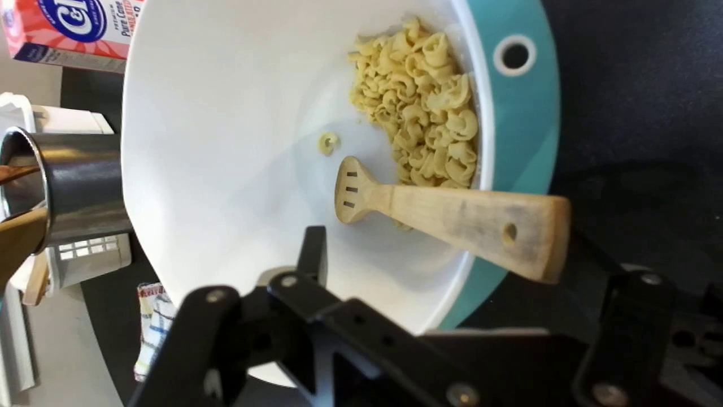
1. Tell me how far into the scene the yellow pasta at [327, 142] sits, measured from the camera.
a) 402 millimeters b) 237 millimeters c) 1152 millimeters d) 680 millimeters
a
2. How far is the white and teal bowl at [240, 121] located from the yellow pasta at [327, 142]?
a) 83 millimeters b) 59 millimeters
a
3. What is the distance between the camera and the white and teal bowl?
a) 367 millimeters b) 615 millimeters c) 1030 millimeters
a
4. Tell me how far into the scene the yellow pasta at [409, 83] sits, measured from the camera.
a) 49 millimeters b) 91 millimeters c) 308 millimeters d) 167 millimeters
c
